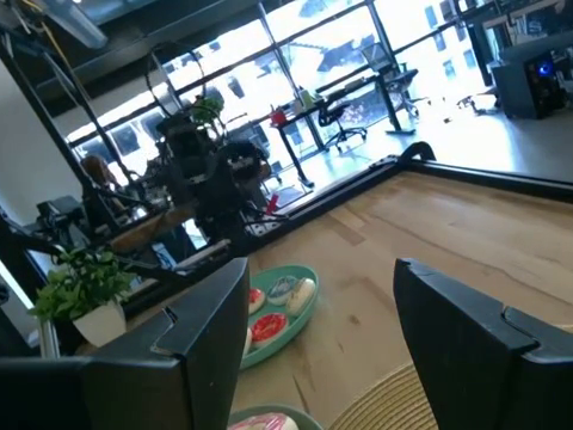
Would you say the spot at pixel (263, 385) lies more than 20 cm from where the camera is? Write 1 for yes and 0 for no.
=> 1
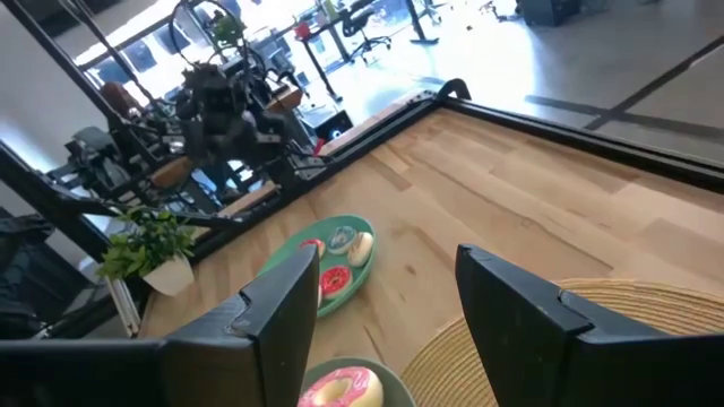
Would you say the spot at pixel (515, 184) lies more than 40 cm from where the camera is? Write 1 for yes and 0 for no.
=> 1
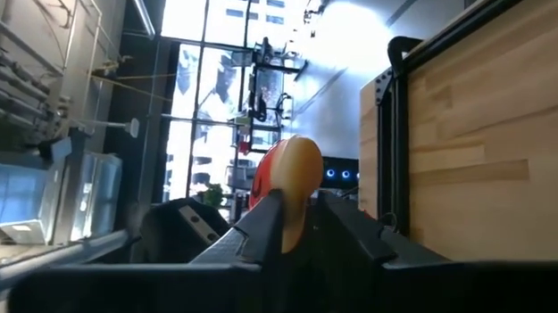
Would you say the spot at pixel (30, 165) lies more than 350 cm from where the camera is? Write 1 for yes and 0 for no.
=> 0
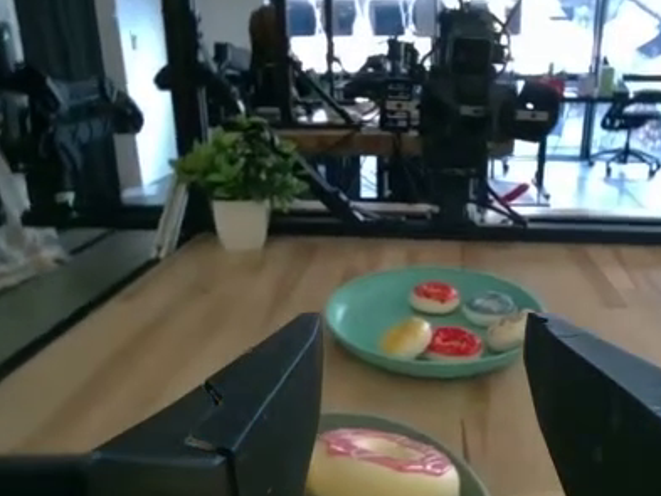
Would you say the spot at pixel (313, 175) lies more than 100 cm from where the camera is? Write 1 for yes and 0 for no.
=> 0
